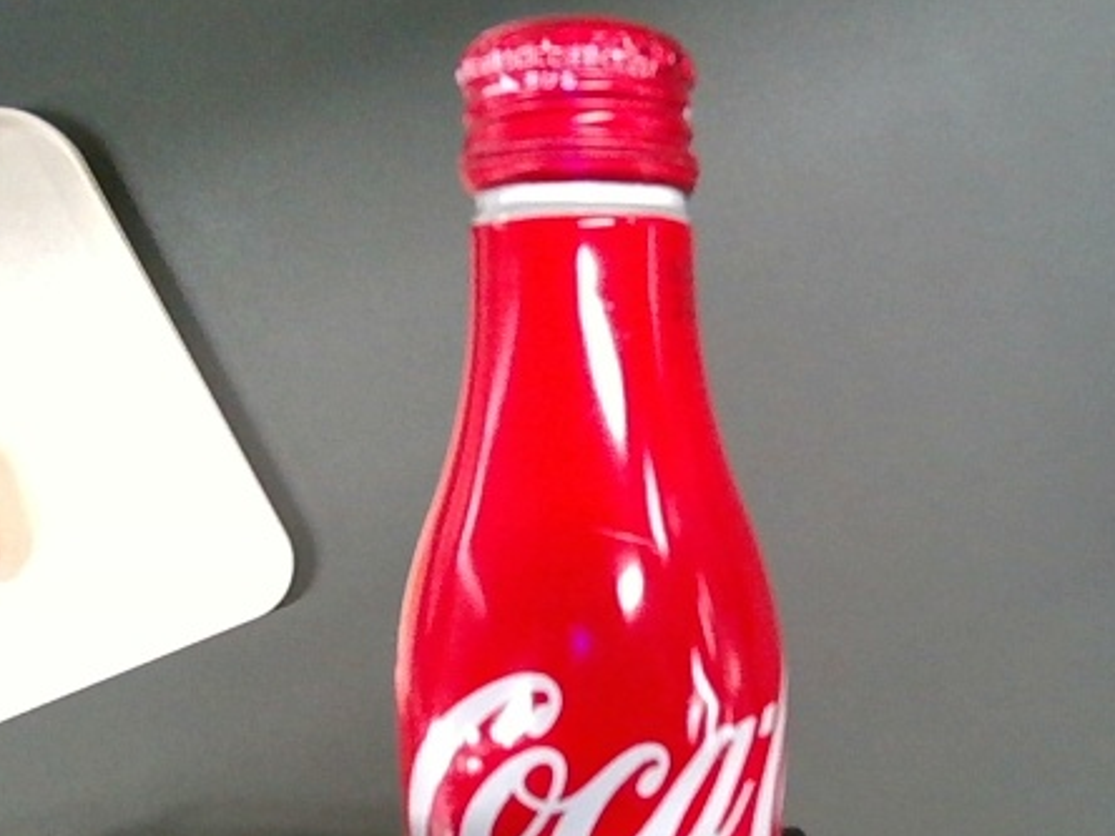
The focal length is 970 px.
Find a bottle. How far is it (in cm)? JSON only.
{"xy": [596, 686], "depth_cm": 10.5}
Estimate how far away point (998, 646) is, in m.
0.542
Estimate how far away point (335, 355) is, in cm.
48.4
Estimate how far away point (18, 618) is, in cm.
51.7
